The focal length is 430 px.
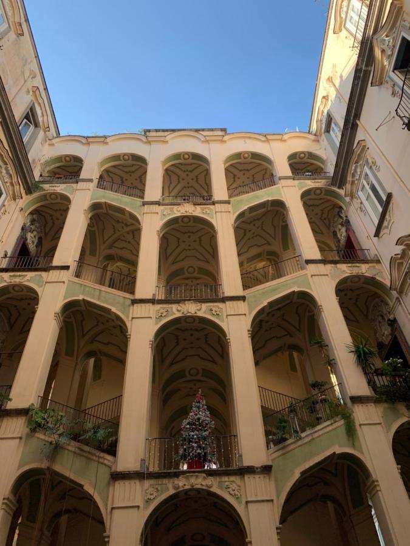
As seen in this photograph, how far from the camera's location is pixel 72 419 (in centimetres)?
1365

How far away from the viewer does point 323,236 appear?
19.5 m

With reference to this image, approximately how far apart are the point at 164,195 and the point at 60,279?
8.36m

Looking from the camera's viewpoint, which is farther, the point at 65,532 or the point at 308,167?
the point at 308,167

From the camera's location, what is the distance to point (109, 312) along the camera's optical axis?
13242 mm

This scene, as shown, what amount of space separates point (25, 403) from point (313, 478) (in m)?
7.82

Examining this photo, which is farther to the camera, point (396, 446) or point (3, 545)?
point (396, 446)

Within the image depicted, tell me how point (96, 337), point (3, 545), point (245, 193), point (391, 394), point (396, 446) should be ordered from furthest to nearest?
point (245, 193), point (96, 337), point (396, 446), point (391, 394), point (3, 545)

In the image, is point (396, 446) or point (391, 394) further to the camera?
point (396, 446)

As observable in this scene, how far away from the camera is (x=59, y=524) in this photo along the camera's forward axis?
1234cm

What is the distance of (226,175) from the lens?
2088 centimetres

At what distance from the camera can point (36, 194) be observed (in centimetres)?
1723

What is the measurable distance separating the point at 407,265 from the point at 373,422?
14.6 ft

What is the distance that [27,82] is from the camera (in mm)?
17688

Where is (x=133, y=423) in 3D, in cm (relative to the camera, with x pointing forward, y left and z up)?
(1048, 177, -372)

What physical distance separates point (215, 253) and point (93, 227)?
17.8ft

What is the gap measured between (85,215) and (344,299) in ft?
33.7

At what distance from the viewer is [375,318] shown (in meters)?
14.7

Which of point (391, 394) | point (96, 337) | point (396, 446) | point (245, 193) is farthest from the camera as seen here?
point (245, 193)

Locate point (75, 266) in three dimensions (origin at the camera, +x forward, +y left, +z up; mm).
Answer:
(14570, 4435, 219)

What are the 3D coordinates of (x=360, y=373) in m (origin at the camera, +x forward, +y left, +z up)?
(11.42, -4.18, -2.70)

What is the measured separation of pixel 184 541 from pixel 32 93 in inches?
700

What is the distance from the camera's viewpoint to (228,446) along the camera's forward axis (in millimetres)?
12820
